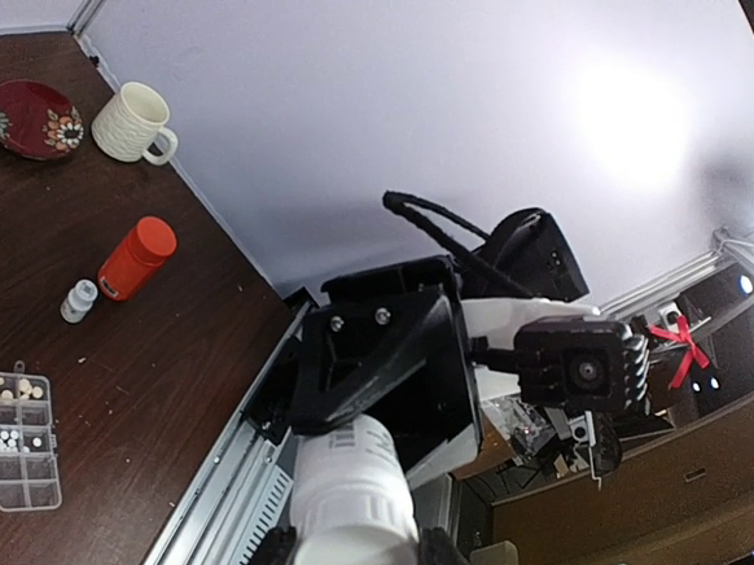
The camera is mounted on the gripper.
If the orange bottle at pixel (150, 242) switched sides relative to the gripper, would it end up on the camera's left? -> no
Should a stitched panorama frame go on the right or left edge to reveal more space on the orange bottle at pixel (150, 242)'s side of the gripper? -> left
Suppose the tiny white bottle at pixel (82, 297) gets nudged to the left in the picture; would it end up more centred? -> no
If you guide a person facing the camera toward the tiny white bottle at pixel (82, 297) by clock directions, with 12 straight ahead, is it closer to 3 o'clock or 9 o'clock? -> 3 o'clock
